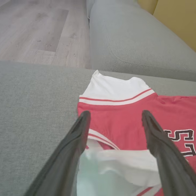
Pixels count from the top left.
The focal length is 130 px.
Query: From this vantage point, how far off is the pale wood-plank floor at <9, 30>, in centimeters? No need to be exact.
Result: 123
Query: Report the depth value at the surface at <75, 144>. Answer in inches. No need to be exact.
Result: 3
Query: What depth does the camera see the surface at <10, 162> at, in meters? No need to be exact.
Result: 0.17
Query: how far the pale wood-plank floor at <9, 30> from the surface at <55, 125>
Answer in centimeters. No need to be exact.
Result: 139
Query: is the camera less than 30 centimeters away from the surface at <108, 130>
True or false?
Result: True.
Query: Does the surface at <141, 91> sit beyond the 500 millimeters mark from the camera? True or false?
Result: False.
